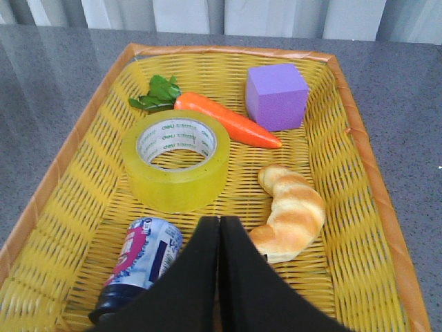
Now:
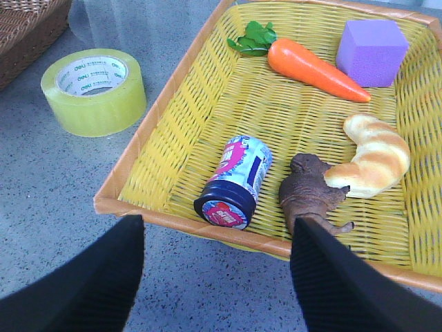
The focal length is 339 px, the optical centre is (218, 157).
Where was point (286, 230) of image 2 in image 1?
hidden
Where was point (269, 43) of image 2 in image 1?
[174, 98]
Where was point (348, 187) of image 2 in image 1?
[265, 256]
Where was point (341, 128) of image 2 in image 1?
[257, 181]
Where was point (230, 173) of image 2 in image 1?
[128, 272]
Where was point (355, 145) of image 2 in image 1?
[271, 198]
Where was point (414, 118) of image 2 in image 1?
[324, 161]
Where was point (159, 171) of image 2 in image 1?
[45, 280]
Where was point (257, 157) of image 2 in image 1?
[161, 242]
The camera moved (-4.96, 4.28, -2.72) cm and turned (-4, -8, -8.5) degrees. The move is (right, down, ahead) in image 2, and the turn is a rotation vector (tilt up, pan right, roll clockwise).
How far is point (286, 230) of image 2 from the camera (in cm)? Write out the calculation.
Match in image 1: hidden, so can't triangulate
Depth ≈ 30.2 cm
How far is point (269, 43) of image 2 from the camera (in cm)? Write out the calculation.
Match in image 1: (174, 98)
Lens distortion: small
Corrected for the turn = (174, 98) rotated by (4, 8, 8.5) degrees = (232, 71)
Shift in x = 232 − 269 = -37 px
Pixels from centre = 232 − 218 = 14 px
Depth = (focal length × move right − pixels from centre × move ahead) ÷ shift = (339 × (-4.96) − 14 × (-2.72)) ÷ (-37) = (-1681.44 − (-38.08)) ÷ (-37) = -1643.36 ÷ (-37) = 44.4 cm
